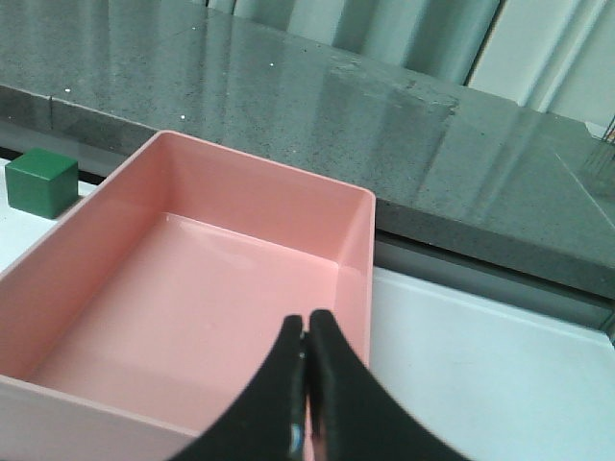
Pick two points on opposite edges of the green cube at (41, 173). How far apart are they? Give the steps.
Actual size ~ 7.1 cm
Edges: (41, 149), (41, 215)
Size in the image = 215 - 149 = 66 px
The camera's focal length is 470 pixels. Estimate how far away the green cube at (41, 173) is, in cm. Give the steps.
Depth = focal length * actual size / size in the image = 470 * 7.1 / 66 = 50.6 cm
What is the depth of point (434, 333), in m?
0.506
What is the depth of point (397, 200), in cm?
52.7
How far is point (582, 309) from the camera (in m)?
0.576
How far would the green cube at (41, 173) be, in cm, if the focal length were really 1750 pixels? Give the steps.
Depth = focal length * actual size / size in the image = 1750 * 7.1 / 66 = 188.3 cm
